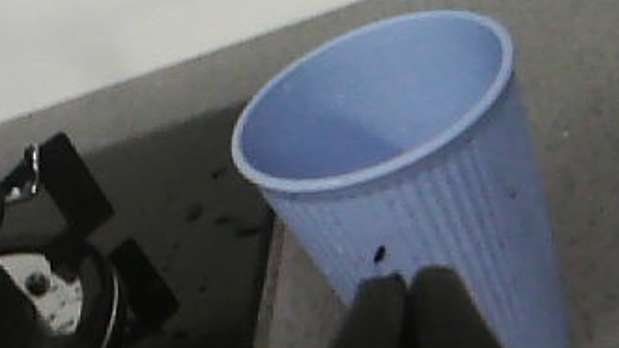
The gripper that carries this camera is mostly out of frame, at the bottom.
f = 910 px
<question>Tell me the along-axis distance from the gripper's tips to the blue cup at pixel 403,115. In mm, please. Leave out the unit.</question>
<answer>176</answer>
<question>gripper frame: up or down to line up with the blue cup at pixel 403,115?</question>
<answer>down</answer>
